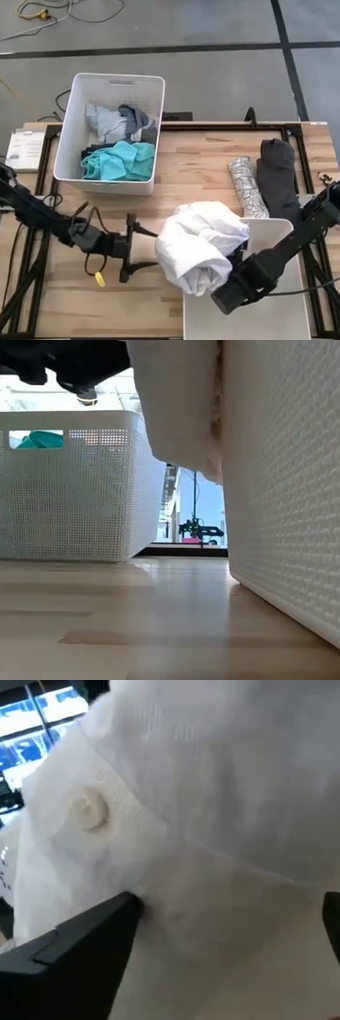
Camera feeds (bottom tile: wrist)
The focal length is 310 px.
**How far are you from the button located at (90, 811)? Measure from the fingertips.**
2.3 in

